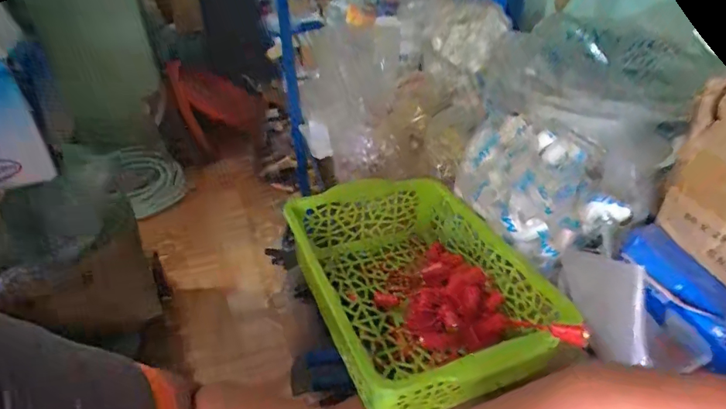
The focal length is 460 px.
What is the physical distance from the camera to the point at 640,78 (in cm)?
60.1

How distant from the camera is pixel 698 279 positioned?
434 millimetres

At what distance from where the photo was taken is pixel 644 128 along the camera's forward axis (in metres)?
0.510

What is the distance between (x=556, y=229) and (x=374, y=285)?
0.222 m

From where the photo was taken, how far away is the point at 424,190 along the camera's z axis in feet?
2.088

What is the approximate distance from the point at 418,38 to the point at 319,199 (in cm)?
42.7

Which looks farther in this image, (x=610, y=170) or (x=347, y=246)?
(x=347, y=246)

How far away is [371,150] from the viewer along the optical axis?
641mm

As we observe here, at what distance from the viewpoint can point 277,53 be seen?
4.463 ft

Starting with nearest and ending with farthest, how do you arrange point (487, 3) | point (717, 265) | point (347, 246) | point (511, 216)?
point (717, 265)
point (511, 216)
point (347, 246)
point (487, 3)

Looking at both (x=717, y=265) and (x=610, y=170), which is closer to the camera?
(x=717, y=265)

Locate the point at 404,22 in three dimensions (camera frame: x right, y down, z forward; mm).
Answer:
(72, -315, 795)

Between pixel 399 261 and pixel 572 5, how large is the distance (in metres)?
0.661

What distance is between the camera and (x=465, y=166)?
1.925 ft

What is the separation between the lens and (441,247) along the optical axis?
1.934 feet

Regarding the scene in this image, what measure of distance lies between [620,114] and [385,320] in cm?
35.7

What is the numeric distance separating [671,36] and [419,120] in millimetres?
342

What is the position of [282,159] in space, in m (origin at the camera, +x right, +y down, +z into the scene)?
(-0.353, -0.196, 2.015)

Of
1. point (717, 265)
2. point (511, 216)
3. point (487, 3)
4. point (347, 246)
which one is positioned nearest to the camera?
point (717, 265)

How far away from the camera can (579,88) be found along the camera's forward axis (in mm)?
661

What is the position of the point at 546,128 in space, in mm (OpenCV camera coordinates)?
(229, -94, 572)

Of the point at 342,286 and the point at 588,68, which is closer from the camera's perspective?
the point at 342,286

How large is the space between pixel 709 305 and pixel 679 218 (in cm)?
8.4
